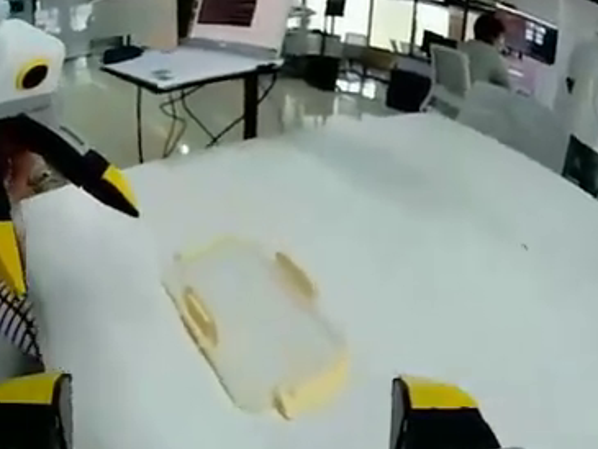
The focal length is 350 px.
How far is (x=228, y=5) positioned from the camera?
65.6 cm

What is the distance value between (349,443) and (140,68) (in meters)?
0.660

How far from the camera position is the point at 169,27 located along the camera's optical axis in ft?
14.730

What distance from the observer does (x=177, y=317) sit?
28.4 cm

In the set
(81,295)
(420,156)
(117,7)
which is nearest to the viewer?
(81,295)

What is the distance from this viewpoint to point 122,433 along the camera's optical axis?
18.5cm

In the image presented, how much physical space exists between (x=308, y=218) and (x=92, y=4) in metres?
5.758

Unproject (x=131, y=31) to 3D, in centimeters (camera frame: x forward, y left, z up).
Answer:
(426.9, 238.9, 299.8)

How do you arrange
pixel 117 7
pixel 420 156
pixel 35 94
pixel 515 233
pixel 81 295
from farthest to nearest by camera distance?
1. pixel 117 7
2. pixel 420 156
3. pixel 515 233
4. pixel 81 295
5. pixel 35 94

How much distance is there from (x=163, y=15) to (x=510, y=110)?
5113mm

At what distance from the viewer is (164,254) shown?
13.75 inches

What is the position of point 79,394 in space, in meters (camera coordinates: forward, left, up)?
(0.200, 0.158, -0.131)

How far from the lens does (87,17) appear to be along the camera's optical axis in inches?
153.99

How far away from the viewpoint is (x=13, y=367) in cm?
20.2

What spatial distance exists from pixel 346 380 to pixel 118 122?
3.249 m

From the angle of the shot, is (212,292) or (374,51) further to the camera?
(374,51)

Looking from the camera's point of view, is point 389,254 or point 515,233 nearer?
point 389,254

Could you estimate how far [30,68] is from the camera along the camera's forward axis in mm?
157

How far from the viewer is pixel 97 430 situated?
0.594 feet

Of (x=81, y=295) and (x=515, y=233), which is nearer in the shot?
(x=81, y=295)

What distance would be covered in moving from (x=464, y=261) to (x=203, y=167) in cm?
41.2

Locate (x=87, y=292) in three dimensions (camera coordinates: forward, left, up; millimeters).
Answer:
(285, 200, -67)

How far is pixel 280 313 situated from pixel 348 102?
436.1 centimetres
